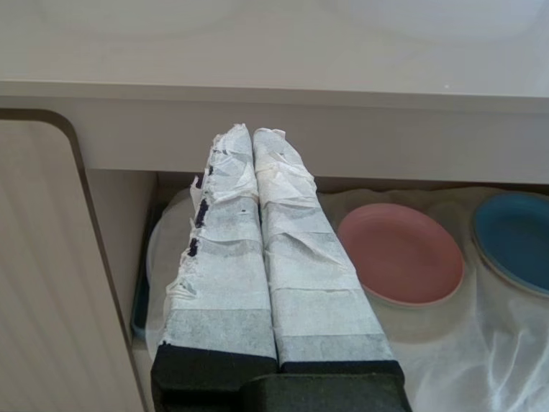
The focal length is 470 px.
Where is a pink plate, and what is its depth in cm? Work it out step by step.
Pixel: (401, 254)
Edges: (379, 203), (429, 303)
Span in the image = sqrt((429 - 379)^2 + (303 - 203)^2) = 112 px
Actual span: about 18.8 cm
Distance from the camera = focal length * actual span / span in the image = 470 * 18.8 / 112 = 78.9 cm
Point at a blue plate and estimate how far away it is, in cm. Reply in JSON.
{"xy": [538, 243], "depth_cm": 76.2}
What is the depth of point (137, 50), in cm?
39.5
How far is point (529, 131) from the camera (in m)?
0.382
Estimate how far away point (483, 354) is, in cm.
66.9
